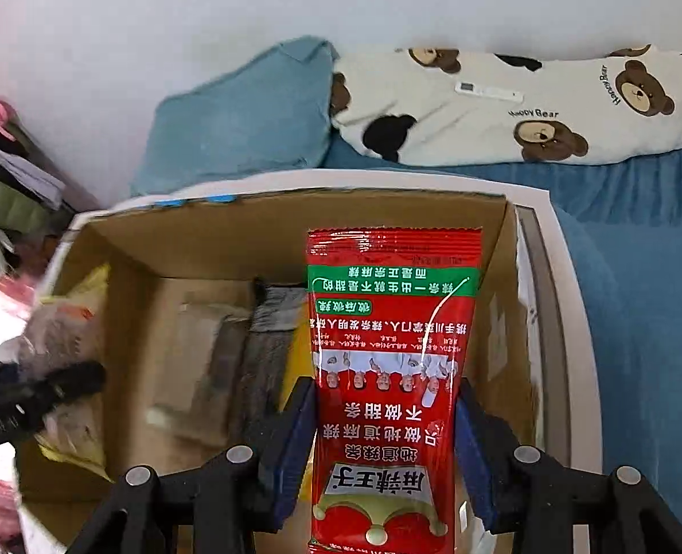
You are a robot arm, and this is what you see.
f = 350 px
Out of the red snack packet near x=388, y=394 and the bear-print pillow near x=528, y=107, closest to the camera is the red snack packet.
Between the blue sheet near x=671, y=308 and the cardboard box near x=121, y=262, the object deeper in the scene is the blue sheet.
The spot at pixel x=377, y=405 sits 10.1 centimeters from the camera.
